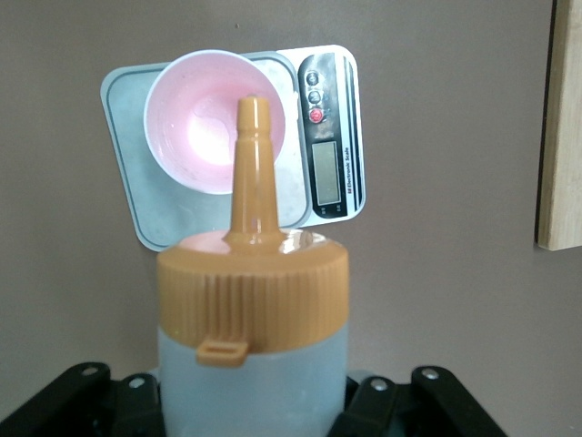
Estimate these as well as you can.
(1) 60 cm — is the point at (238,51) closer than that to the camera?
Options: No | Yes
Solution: Yes
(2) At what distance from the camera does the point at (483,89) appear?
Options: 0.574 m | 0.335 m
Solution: 0.335 m
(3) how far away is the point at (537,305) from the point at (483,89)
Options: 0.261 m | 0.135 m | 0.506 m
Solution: 0.261 m
